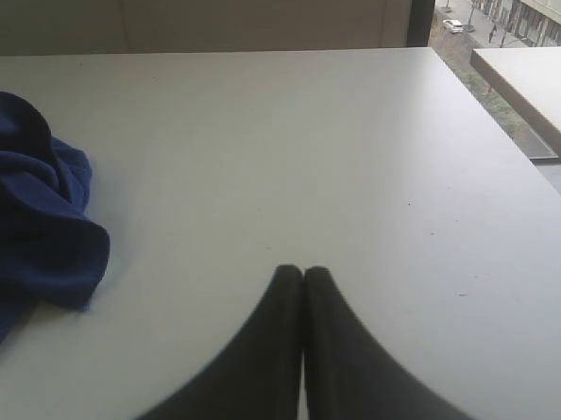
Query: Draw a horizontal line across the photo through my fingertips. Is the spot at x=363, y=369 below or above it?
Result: below
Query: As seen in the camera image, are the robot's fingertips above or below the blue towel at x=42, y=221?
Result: below
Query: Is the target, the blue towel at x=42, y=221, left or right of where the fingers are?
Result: left
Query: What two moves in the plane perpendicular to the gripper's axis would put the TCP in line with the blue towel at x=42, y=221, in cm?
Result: 17.3 centimeters left, 6.7 centimeters down
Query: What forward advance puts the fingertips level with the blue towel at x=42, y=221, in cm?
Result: 19.1 centimeters
